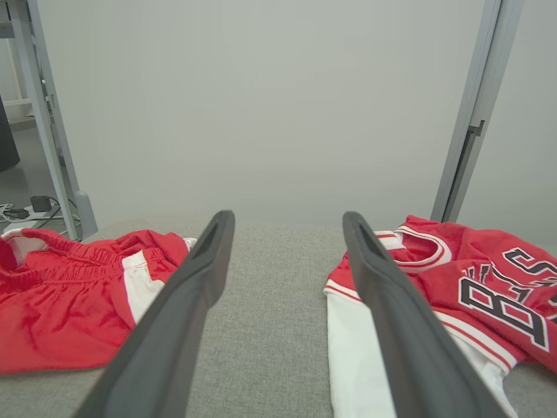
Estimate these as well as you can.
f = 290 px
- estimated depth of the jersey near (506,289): 24.3 centimeters
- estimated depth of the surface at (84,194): 84.1 centimeters
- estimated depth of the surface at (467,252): 29.5 centimeters
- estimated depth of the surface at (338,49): 56.7 centimeters
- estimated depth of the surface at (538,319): 20.6 centimeters
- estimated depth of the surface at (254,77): 62.1 centimeters
